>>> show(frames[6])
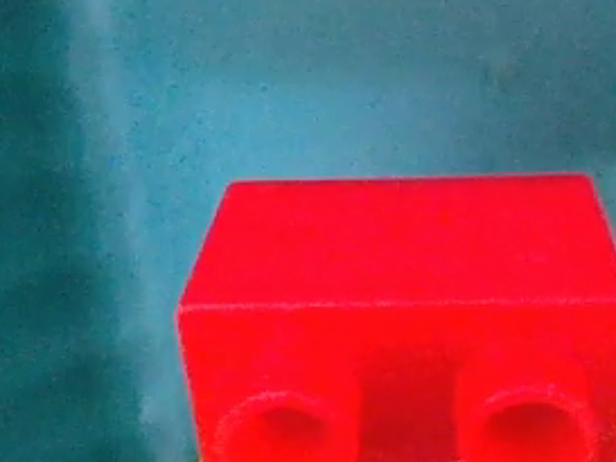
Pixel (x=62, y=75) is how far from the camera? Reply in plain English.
The depth of pixel (x=62, y=75) is 15.1 centimetres.

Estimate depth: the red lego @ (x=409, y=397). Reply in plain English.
Seen from the camera, the red lego @ (x=409, y=397) lies at a depth of 6.4 centimetres.

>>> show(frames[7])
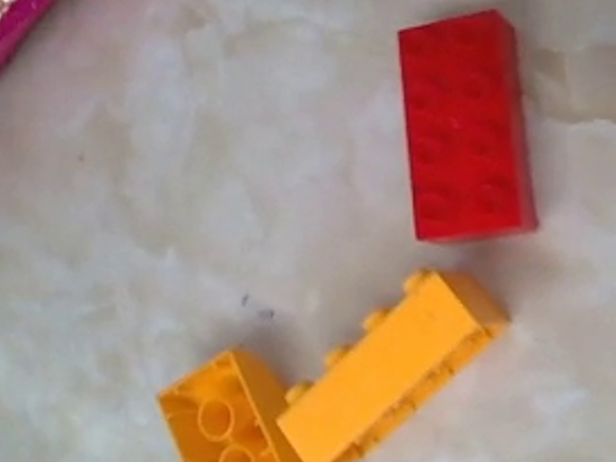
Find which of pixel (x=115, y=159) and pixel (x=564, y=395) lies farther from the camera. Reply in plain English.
Given pixel (x=115, y=159) and pixel (x=564, y=395), the farther one from the lens is pixel (x=115, y=159).

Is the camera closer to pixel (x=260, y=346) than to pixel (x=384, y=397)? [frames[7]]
no

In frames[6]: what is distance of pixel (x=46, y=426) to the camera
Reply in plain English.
Pixel (x=46, y=426) has a depth from the camera of 14.7 centimetres.

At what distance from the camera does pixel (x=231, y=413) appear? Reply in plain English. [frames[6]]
The depth of pixel (x=231, y=413) is 6.2 centimetres.

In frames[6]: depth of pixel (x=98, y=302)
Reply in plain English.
In camera coordinates, pixel (x=98, y=302) has a depth of 15.7 centimetres.

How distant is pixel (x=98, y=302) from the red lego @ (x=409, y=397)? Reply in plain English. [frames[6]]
The estimated distance from pixel (x=98, y=302) to the red lego @ (x=409, y=397) is 10.3 centimetres.

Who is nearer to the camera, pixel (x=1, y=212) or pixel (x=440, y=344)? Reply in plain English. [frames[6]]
Of pixel (x=1, y=212) and pixel (x=440, y=344), the camera is closer to pixel (x=440, y=344).

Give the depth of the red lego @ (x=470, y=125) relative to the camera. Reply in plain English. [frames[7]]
The camera is separated from the red lego @ (x=470, y=125) by 24.7 centimetres.

